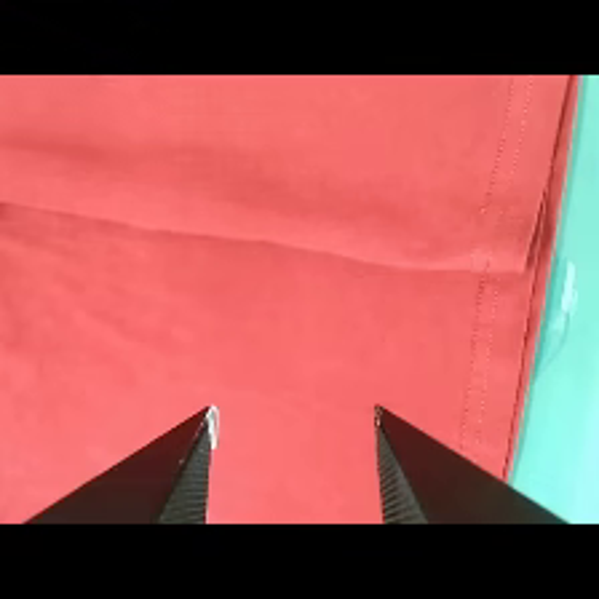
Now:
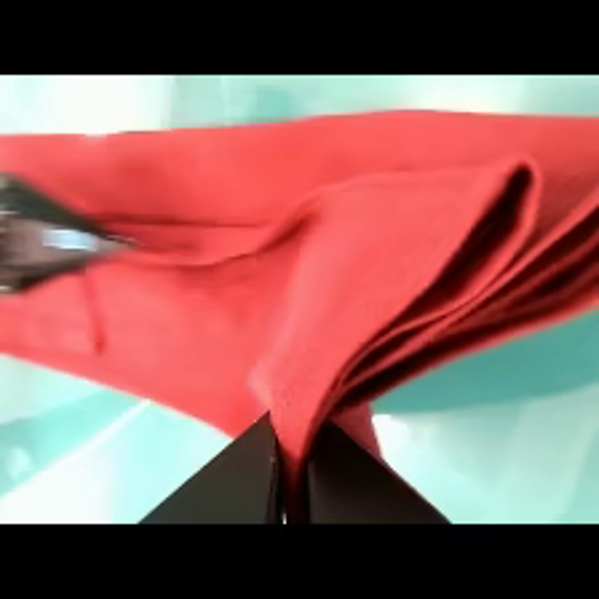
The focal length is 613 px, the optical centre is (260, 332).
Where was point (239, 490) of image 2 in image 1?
on the gripper
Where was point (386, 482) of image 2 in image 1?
on the gripper
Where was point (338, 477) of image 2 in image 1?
on the gripper
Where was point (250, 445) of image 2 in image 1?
on the gripper
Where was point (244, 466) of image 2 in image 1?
on the gripper
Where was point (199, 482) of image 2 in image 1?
on the gripper
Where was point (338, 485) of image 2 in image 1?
on the gripper
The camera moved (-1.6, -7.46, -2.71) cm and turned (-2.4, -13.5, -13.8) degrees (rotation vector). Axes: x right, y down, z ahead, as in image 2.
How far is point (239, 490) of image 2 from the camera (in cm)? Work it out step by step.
Match in image 1: it moves with the camera, so can't triangulate
Depth by eye: about 11.6 cm
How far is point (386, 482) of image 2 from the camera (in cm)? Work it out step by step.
Match in image 1: it moves with the camera, so can't triangulate
Depth by eye: about 11.8 cm
